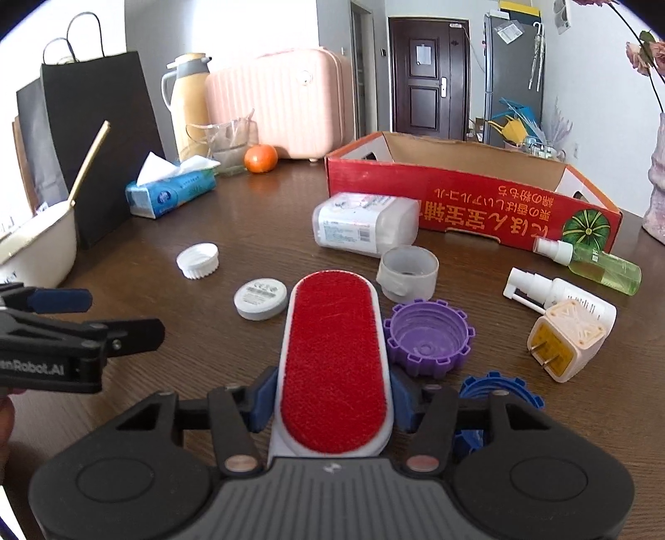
The purple toothed cap seen at (428, 332) or the red-faced white lint brush seen at (335, 353), which one's closer?
The red-faced white lint brush, I think.
Estimate the distance from the camera to the red cardboard tray seen at (470, 200). (in m)
0.269 m from the camera.
ok so the point at (270, 101) and the point at (474, 303), which one is further away from the camera in this shot
Looks like the point at (270, 101).
How far is the point at (160, 298) from me, looking through this camera, in m?
Estimated at 0.248 m.
More than 0.08 m between the camera and the point at (313, 440)? Return a boolean.
true
Determine whether the point at (483, 506) is located at a distance greater than 0.028 m from the camera. Return a boolean.
true
Compute the norm of the vector from the red cardboard tray seen at (470, 200) to the point at (270, 101). (in m)
0.450 m or so.
Checking: how far is the point at (420, 235) from my camera right now, in m?
Somewhere near 0.306 m.
